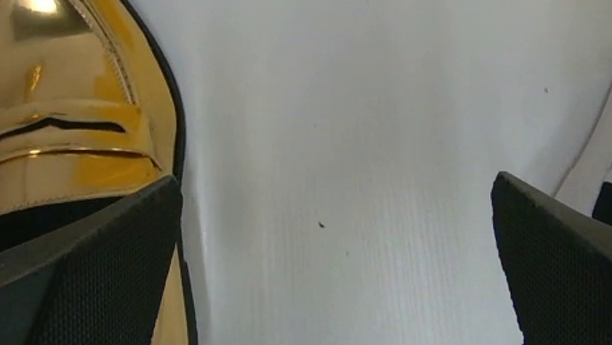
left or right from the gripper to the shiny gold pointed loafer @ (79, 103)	left
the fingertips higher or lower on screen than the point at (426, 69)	lower
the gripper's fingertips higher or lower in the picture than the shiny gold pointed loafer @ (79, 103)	lower
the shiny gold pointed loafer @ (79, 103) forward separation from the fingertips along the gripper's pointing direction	3.5 inches
